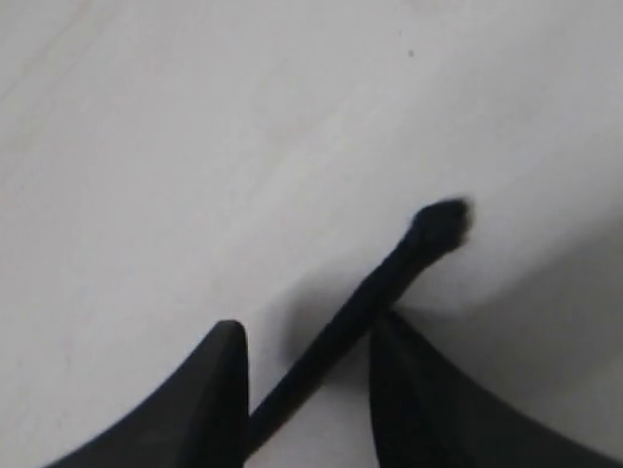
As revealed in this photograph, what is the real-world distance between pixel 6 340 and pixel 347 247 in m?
0.11

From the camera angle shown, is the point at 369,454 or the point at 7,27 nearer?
the point at 369,454

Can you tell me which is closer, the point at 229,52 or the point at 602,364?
the point at 602,364

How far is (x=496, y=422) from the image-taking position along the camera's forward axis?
76mm

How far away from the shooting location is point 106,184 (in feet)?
0.49

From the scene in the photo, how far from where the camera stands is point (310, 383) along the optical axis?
0.13 meters

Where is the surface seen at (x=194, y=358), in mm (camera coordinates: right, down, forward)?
(-20, 21, 97)

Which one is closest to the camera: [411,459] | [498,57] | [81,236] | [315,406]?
[411,459]

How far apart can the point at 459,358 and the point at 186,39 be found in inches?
3.67

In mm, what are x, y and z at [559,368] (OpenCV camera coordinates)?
(45, 24, 109)

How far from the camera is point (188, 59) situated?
137 millimetres

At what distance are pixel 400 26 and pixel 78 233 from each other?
0.321ft

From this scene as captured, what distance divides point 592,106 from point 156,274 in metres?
0.10

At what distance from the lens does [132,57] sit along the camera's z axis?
143 mm

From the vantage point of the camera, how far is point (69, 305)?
158 mm

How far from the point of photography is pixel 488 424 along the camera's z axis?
7.6 centimetres

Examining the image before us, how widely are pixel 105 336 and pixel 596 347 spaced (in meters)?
0.12

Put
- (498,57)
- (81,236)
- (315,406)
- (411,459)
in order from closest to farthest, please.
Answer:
(411,459)
(498,57)
(315,406)
(81,236)

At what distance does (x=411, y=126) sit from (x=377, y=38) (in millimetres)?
19

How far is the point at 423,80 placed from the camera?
0.12 metres

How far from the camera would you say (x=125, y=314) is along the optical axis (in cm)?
15.0

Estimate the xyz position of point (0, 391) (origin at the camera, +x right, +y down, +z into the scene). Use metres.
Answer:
(-0.092, 0.047, 0.172)
